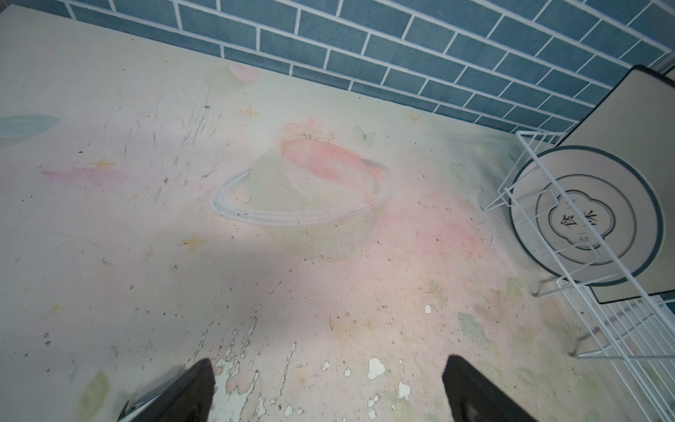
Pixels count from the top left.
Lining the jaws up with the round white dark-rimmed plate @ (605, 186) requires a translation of 33.6 centimeters to the right and 0.5 centimeters up.
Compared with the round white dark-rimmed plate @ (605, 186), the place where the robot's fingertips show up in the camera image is lower.
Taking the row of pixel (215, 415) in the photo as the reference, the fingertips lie above it.
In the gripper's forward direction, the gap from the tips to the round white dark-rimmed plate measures 21.1 centimeters.
